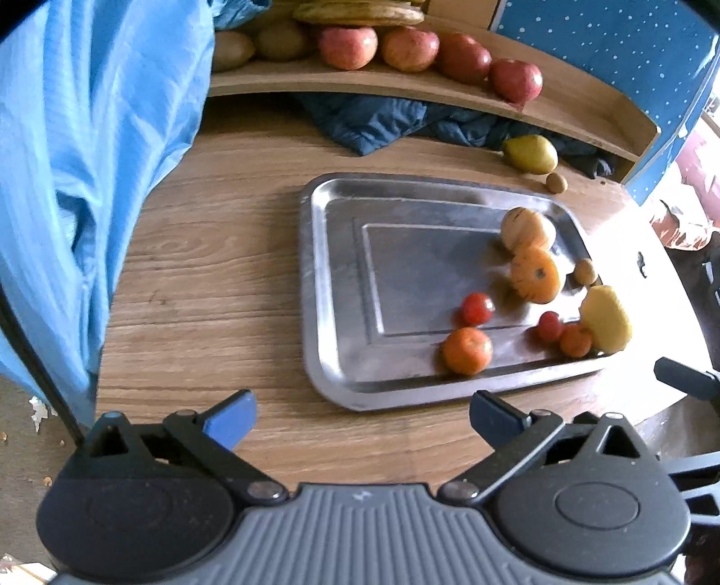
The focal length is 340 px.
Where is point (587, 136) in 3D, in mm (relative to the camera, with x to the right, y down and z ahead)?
(318, -247, 342)

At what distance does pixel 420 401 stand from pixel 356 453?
0.168 ft

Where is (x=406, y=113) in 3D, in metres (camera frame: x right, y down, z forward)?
(0.047, -0.215, 0.315)

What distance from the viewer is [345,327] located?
230mm

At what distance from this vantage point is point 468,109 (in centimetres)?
32.5

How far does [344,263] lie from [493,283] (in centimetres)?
12.7

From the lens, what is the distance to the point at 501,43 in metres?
0.313

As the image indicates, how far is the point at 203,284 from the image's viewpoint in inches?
8.98

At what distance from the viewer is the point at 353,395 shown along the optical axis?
19.6 centimetres

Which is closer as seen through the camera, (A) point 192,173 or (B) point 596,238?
(A) point 192,173

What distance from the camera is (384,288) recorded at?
0.250 m

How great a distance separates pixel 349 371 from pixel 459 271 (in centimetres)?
12.6

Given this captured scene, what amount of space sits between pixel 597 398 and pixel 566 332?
0.233ft

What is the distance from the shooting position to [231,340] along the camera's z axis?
0.212 metres

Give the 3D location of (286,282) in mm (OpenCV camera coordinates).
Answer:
(-56, -21, 239)

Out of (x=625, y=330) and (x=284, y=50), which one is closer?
(x=625, y=330)

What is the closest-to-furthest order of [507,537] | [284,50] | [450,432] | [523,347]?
[507,537], [450,432], [523,347], [284,50]

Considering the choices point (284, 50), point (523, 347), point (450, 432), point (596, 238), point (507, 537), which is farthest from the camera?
point (596, 238)

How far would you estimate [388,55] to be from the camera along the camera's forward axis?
11.45 inches

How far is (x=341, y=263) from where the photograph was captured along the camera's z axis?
25.4cm

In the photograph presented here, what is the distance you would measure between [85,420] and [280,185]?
27.5cm

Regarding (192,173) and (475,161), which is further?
(475,161)

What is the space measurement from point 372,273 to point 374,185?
0.090m
